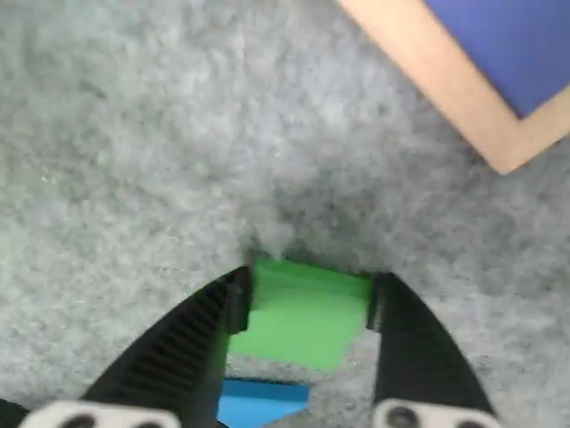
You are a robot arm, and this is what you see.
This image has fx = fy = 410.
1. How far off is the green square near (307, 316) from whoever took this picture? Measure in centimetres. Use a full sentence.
The z-distance from the camera to the green square near (307, 316) is 12.1 centimeters.
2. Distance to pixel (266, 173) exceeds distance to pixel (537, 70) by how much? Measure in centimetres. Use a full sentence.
The camera's distance to pixel (266, 173) is greater than its distance to pixel (537, 70) by 2.4 centimeters.
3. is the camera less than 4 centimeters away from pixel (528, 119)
nope
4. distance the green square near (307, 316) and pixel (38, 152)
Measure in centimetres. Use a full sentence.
The direct distance between the green square near (307, 316) and pixel (38, 152) works out to 8.2 centimeters.
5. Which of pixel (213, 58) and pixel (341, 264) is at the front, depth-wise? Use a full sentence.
From the camera's viewpoint, the closer of pixel (213, 58) and pixel (341, 264) is pixel (213, 58).
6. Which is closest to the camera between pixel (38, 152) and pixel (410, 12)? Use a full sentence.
The nearer to the camera, of pixel (38, 152) and pixel (410, 12), is pixel (410, 12).
